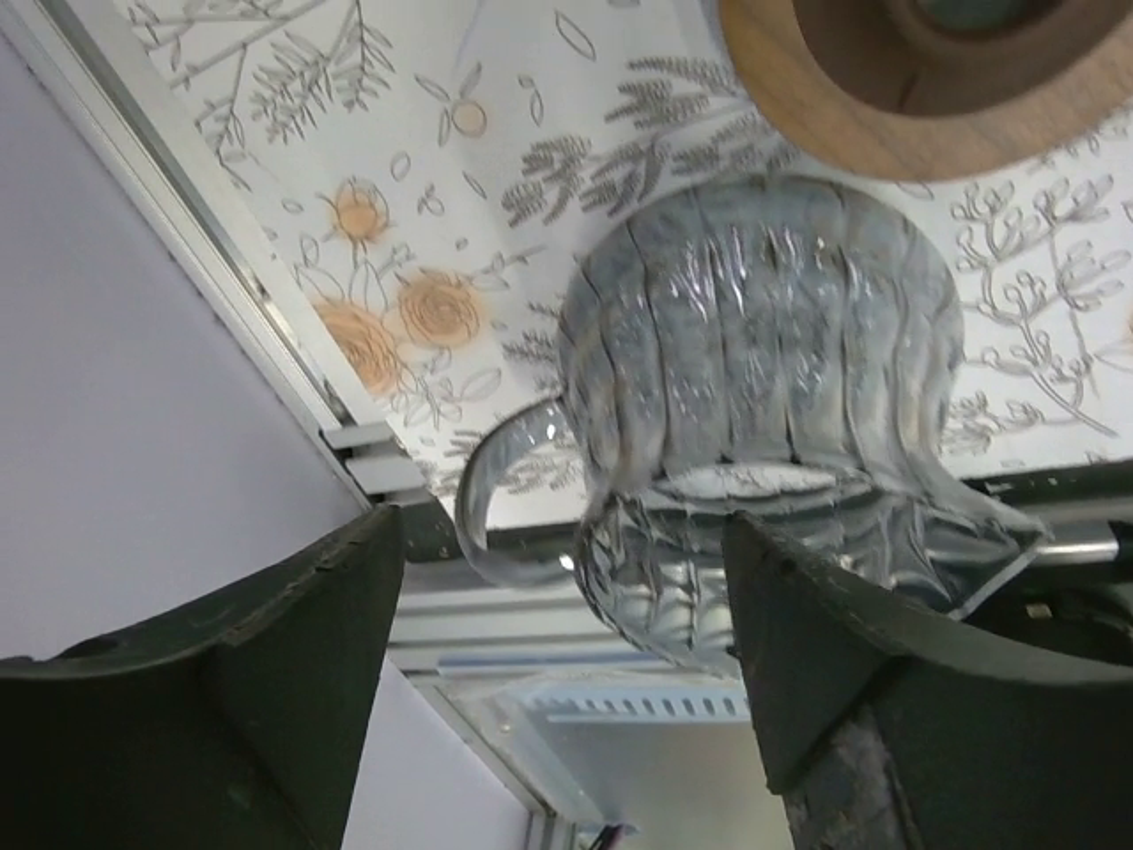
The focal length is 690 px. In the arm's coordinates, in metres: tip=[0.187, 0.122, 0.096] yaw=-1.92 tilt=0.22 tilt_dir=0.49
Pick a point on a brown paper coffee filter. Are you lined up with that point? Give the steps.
Brown paper coffee filter: at (891, 89)
Spot straight below the gripper: (611, 310)
Offset right in the image ≈ 0.060 m
Offset up in the image ≈ 0.073 m
Image right, in the arm's axes = (cos(yaw), sin(yaw)) = (cos(-1.92), sin(-1.92)) = (-0.342, -0.940)
Image up, in the arm's axes = (-sin(yaw), cos(yaw)) = (0.940, -0.342)
Move = offset right · image right + offset up · image up = 0.060 · (-0.342, -0.940) + 0.073 · (0.940, -0.342) = (0.048, -0.081) m
New position = tip + move = (0.187, 0.122) + (0.048, -0.081) = (0.235, 0.041) m
Distance to move = √(0.048² + (-0.081)²) = 0.094 m
Lined up (within 0.02 m)? 0.094 ≥ 0.02, so no
